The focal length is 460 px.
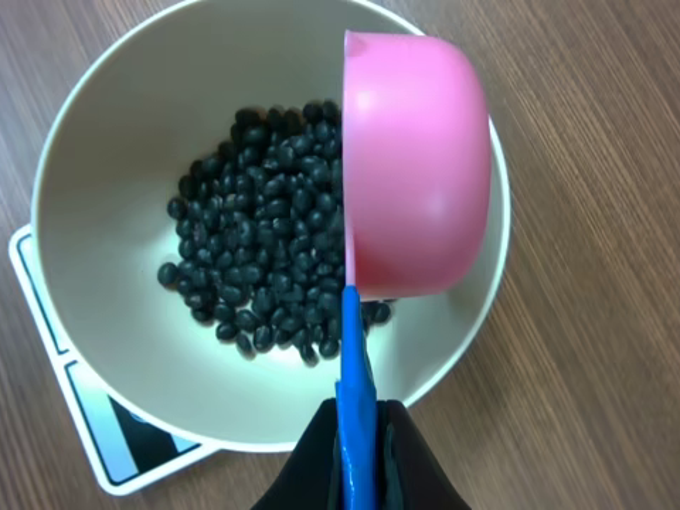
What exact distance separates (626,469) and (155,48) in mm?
304

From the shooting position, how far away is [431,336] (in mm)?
176

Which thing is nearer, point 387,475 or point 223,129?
point 387,475

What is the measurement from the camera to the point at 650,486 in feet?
0.771

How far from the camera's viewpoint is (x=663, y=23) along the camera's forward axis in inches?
10.58

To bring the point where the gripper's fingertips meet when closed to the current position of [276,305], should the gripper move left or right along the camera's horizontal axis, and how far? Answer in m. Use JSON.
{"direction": "left", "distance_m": 0.033}

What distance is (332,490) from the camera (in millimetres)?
63

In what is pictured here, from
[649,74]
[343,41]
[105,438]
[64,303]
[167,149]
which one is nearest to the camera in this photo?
[64,303]

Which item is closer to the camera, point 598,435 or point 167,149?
point 167,149

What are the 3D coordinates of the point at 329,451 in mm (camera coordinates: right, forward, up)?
(-2, 71, -30)

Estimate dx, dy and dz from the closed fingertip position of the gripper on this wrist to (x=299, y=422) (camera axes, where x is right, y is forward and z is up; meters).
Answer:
(-0.020, 0.074, -0.027)

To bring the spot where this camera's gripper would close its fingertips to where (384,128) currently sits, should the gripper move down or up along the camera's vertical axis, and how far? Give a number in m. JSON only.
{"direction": "up", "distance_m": 0.064}

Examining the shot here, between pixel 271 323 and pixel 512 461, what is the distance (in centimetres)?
15.0

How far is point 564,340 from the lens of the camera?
0.814 feet

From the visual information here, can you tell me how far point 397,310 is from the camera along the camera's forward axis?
8.36 inches

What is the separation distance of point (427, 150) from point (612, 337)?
20.6cm

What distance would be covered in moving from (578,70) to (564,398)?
0.193 meters

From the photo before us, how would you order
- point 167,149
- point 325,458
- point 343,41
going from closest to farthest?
point 325,458, point 343,41, point 167,149

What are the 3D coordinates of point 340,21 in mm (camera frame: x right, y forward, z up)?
(1, 182, 93)

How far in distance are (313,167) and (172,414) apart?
0.114 m

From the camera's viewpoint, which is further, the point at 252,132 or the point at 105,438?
the point at 105,438

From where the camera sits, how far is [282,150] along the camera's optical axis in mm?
212

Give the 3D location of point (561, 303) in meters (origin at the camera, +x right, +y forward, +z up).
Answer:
(0.125, 0.251, -0.027)

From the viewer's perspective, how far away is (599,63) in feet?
0.879

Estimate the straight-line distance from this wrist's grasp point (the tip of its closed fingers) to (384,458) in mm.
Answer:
23

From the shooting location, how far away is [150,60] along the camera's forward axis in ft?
0.602

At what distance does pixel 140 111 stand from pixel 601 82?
25.4cm
